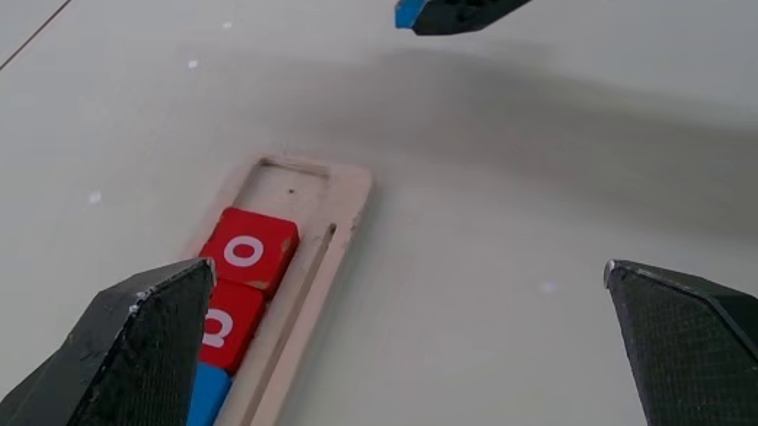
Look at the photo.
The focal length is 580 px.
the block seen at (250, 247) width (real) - 31 mm
